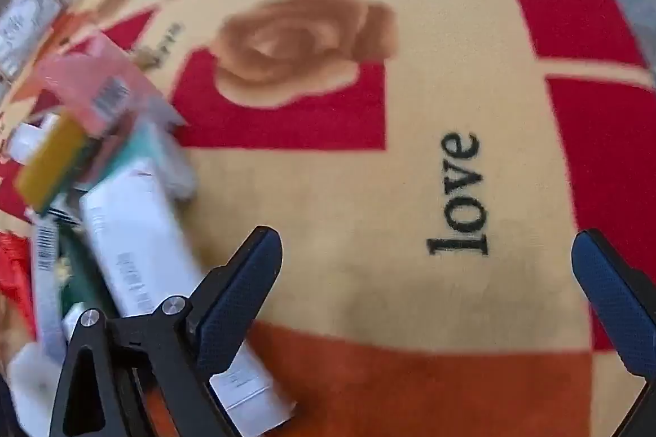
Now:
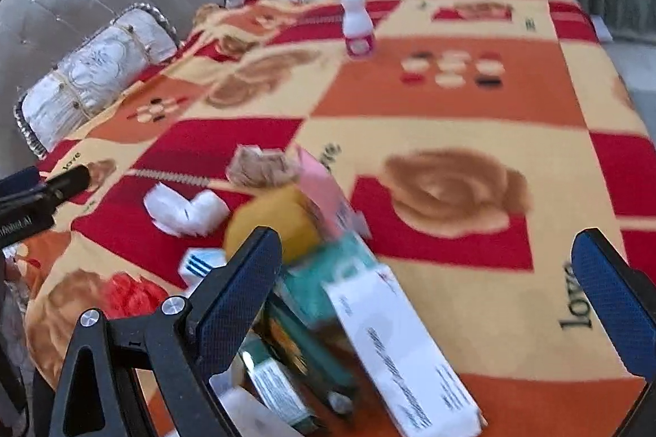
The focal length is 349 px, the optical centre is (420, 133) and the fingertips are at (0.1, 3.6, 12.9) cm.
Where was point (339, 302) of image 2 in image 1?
[96, 217]
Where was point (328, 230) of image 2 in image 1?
[81, 121]
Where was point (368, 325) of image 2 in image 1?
[123, 249]
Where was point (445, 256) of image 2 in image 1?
[264, 135]
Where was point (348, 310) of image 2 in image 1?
[104, 229]
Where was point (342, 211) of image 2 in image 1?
[110, 94]
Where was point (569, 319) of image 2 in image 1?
[445, 238]
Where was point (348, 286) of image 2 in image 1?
[103, 195]
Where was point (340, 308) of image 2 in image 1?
[96, 225]
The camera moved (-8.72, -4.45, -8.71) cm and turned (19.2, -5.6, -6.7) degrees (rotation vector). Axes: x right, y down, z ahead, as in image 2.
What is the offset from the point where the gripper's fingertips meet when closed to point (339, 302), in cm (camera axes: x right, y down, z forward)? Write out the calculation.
Match in image 1: (96, 217)
Lens distortion: too large to triangulate
Estimated depth ~ 18.5 cm
Right of the camera ~ -4.8 cm
Down from the camera ~ 10.0 cm
From the fingertips = (right, down, depth) - fingertips = (-4.8, 10.0, 18.5) - (0.1, 3.6, 12.9) = (-4.9, 6.4, 5.6) cm
Between the fingers? no
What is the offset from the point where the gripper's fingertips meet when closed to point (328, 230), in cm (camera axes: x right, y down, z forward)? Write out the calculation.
Match in image 1: (81, 121)
Lens distortion: too large to triangulate
Estimated depth ~ 20.6 cm
Right of the camera ~ -5.7 cm
Down from the camera ~ 6.0 cm
From the fingertips = (right, down, depth) - fingertips = (-5.7, 6.0, 20.6) - (0.1, 3.6, 12.9) = (-5.8, 2.4, 7.7) cm
Between the fingers? no
